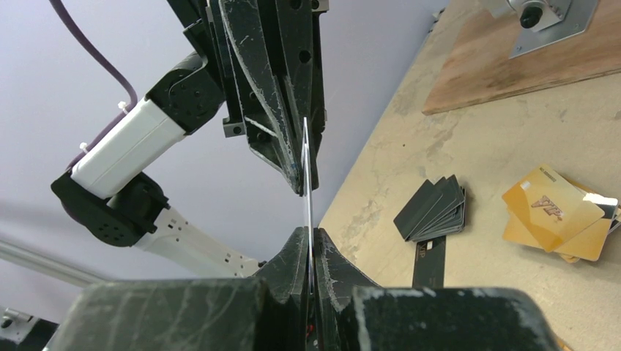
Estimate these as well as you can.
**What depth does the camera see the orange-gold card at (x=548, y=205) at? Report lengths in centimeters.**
Depth: 29.5 centimeters.

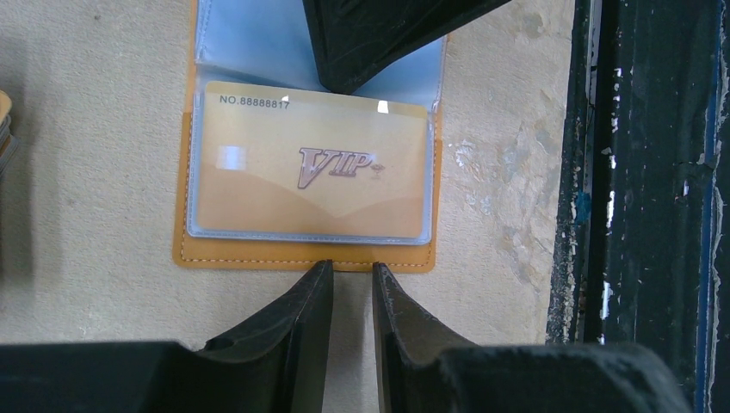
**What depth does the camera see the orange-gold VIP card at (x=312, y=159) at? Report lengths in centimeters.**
Depth: 14.1 centimeters.

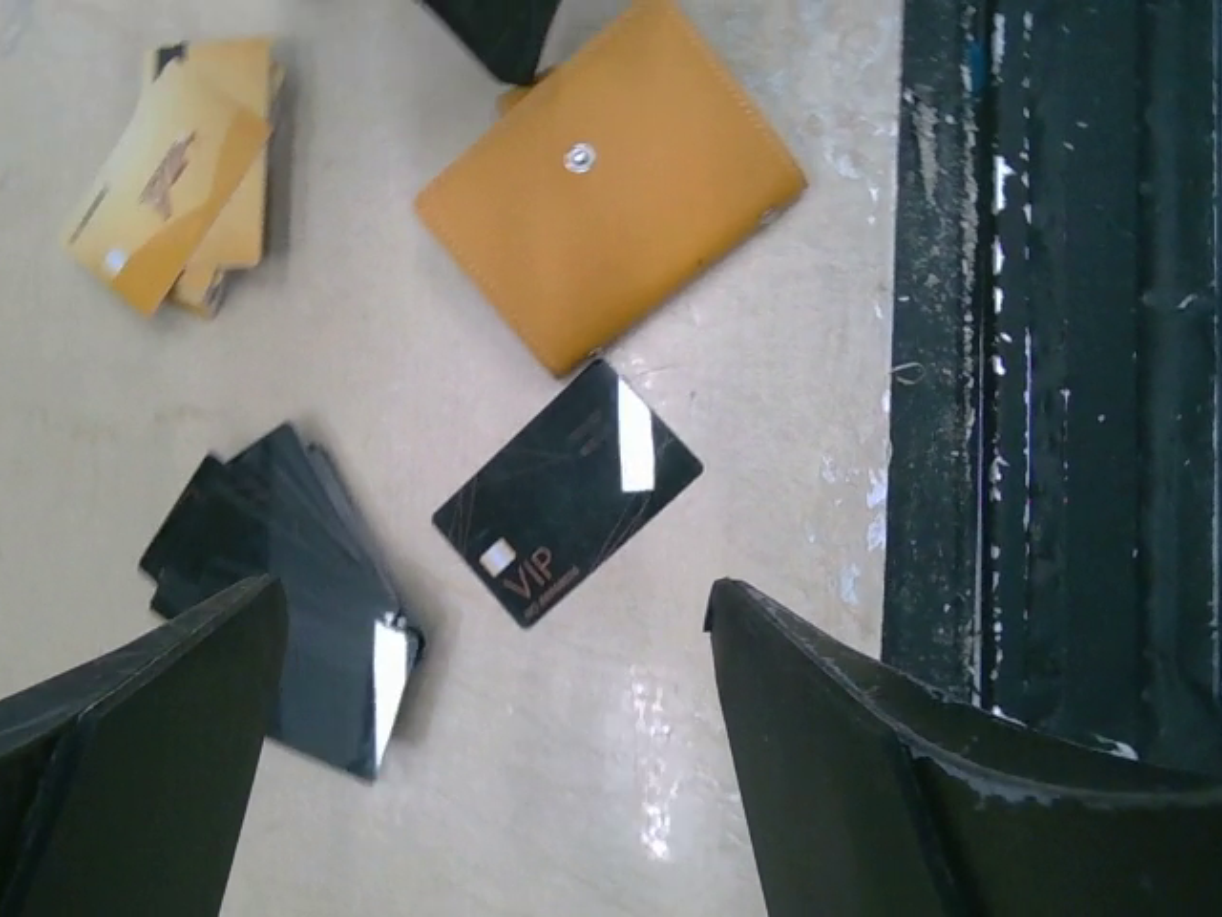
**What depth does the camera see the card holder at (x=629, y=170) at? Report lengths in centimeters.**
Depth: 26.1 centimeters.

